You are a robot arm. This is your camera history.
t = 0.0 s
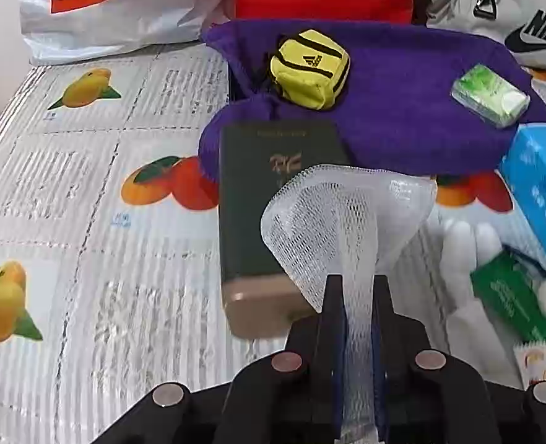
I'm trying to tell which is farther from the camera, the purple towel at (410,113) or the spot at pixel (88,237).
purple towel at (410,113)
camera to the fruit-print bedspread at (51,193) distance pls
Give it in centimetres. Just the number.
27.9
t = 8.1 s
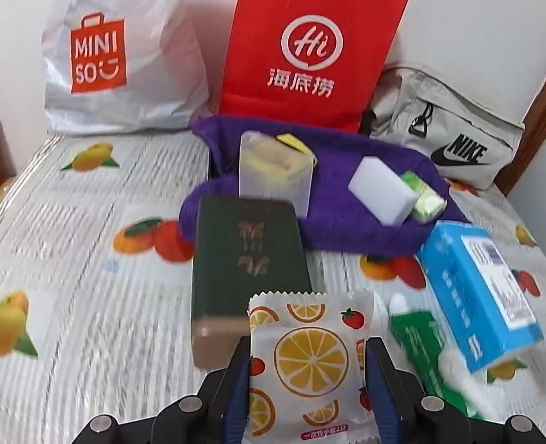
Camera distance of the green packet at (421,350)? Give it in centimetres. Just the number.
22.1
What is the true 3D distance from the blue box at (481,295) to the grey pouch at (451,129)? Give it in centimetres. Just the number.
33.9
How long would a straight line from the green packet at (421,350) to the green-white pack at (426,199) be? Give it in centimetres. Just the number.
22.2
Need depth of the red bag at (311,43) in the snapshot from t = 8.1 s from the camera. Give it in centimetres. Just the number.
38.3
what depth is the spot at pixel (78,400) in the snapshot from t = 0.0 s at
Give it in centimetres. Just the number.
19.1
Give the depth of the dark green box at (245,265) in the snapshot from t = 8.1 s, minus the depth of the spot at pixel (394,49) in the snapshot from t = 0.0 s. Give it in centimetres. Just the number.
-20.7
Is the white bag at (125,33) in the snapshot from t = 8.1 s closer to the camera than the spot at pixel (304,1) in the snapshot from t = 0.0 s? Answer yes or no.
Yes.
